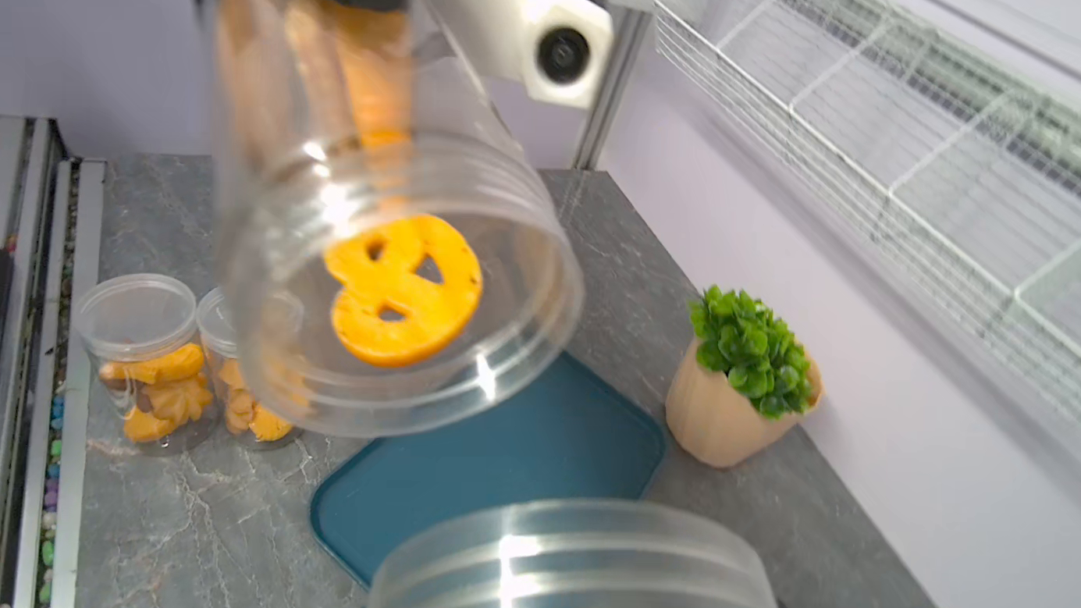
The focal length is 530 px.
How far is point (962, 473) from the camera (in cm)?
51.3
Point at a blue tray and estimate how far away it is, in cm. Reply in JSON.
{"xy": [563, 439], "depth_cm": 53.3}
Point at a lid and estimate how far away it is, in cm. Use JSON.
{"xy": [136, 313], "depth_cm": 34.6}
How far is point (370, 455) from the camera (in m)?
0.456
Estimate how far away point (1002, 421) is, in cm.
48.3
